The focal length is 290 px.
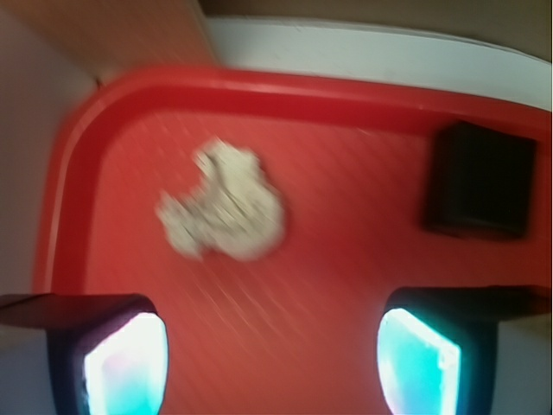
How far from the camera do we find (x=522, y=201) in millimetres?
127

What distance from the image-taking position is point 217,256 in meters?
0.162

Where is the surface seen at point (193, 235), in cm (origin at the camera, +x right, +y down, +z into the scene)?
(-3.9, 1.4, 16.1)

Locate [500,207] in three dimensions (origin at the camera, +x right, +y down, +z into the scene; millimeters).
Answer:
(112, -2, 127)

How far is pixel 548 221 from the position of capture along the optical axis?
14.1 centimetres

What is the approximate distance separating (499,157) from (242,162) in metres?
0.130

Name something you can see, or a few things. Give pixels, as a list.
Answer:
- white paper [222,201]
- black block [480,180]

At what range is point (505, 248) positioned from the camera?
14.5cm

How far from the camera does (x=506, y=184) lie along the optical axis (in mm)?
127

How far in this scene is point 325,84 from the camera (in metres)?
0.147

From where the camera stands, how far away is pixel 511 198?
0.127 meters

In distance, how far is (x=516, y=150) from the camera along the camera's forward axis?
12.8 centimetres
